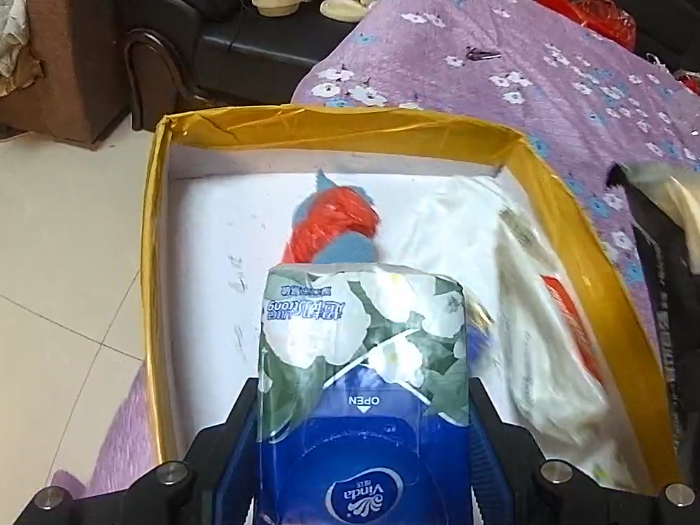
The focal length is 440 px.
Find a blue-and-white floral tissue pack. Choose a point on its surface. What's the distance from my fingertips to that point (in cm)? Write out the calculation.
Where the fingertips would meet: at (363, 387), depth: about 13.1 cm
Blue-and-white floral tissue pack: at (363, 348), depth: about 10.4 cm
Forward = object depth - fingertip depth = 10.4 - 13.1 = -2.7 cm
Right of the fingertips: about 0.0 cm
Down from the fingertips: about -1.7 cm
Distance = sqrt(forward^2 + right^2 + down^2) = sqrt((-2.7)^2 + 0.0^2 + (-1.7)^2) = 3.2 cm
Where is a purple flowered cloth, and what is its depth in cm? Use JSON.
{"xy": [590, 106], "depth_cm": 41.1}
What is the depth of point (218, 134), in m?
0.203
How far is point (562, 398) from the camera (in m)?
0.167
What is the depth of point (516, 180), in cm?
27.5
